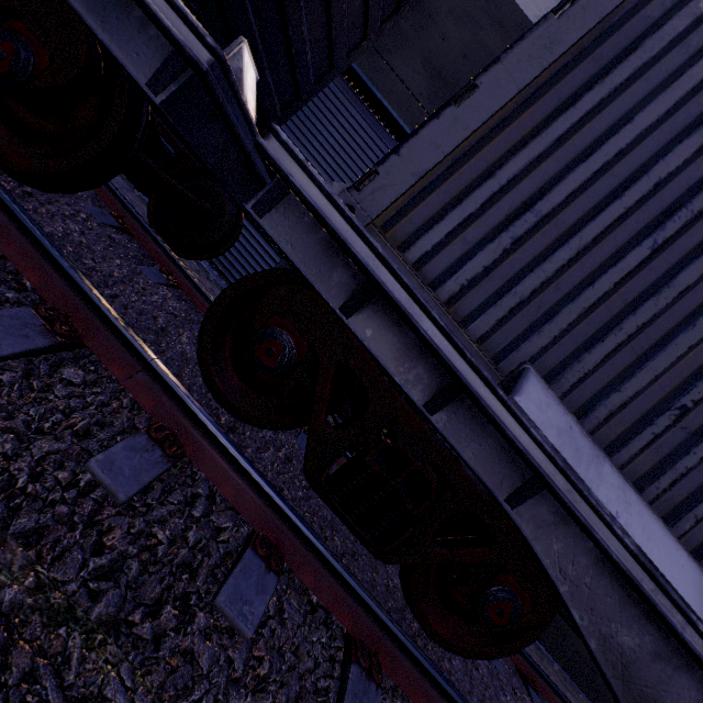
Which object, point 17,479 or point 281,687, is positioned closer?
point 17,479

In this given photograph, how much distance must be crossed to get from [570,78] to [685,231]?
1091 millimetres

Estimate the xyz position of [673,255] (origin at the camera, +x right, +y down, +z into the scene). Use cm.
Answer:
(186, -56, 203)

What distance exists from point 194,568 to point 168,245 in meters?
3.51

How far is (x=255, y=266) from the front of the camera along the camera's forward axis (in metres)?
6.97

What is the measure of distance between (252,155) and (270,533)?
91.9 inches

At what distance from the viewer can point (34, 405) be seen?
56.0 inches

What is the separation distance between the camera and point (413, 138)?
6.22 ft

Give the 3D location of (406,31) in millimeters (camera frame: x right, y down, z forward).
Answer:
(1025, -5918, 6496)

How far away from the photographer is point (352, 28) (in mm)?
3965

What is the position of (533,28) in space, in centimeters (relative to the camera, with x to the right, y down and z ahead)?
(97, -173, 188)

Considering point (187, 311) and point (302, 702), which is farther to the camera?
point (187, 311)

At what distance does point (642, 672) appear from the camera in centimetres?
203

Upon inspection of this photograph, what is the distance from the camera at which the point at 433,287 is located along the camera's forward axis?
1.99 metres

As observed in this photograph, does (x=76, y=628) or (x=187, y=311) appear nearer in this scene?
(x=76, y=628)

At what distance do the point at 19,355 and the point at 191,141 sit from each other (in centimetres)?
145

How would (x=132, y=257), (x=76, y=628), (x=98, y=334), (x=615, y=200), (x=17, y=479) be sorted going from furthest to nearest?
(x=132, y=257), (x=615, y=200), (x=98, y=334), (x=17, y=479), (x=76, y=628)

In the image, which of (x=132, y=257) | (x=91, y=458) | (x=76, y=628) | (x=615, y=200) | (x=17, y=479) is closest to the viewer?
(x=76, y=628)

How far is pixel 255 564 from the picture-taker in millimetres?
1669

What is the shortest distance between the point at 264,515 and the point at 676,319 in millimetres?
2600

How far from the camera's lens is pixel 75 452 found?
143cm

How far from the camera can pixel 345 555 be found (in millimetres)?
2600

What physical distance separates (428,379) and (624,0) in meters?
2.32
